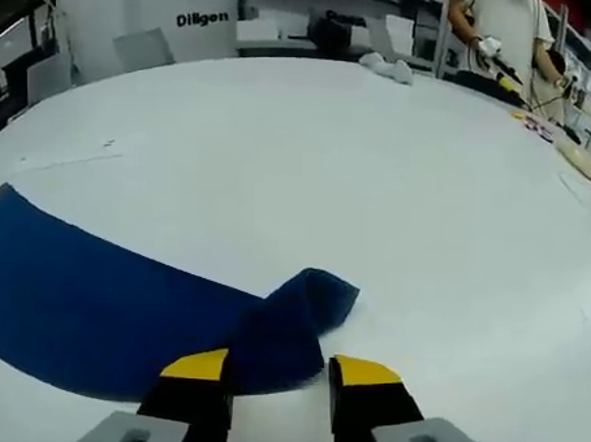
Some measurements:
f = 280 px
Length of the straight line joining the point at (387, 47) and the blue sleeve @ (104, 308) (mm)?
~1942 mm.

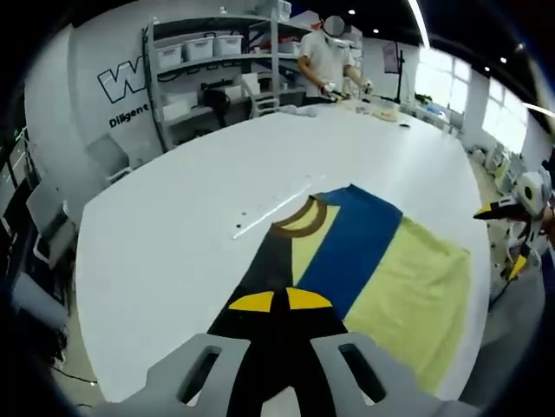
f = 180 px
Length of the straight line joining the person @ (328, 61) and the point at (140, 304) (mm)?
~1699 mm.

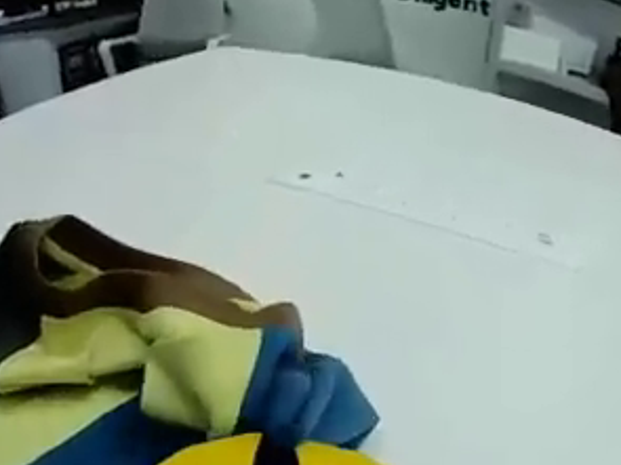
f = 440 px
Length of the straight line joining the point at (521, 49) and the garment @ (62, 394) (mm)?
~2016 mm.

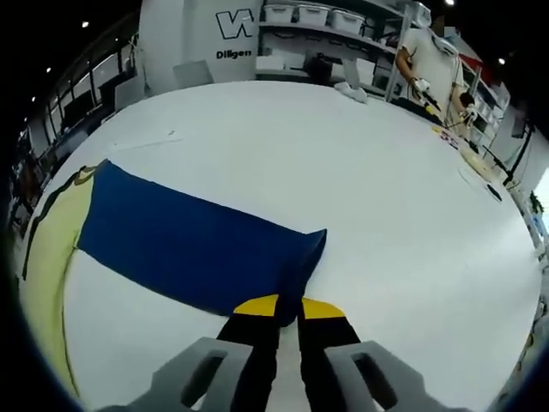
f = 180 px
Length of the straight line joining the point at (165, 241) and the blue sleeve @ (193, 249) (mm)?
~33 mm.

